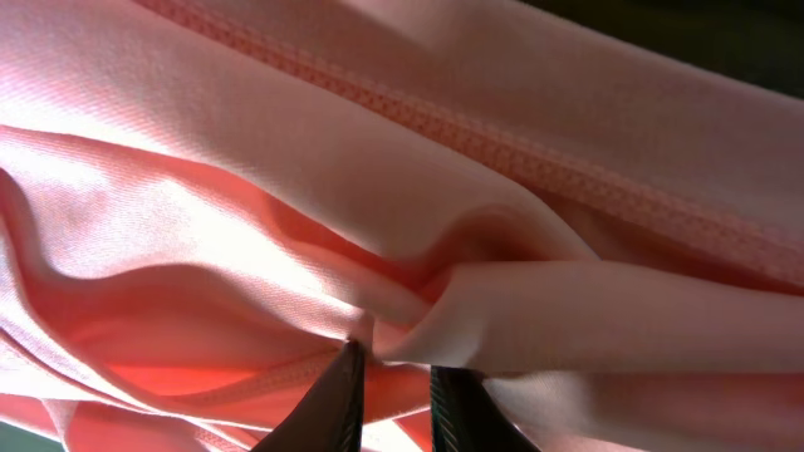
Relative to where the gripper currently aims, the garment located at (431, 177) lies 0.6 cm right and 5.0 cm up.
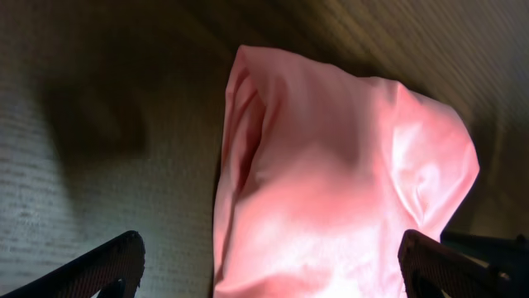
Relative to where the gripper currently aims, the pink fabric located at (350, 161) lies 4.3 cm right and 0.7 cm up.
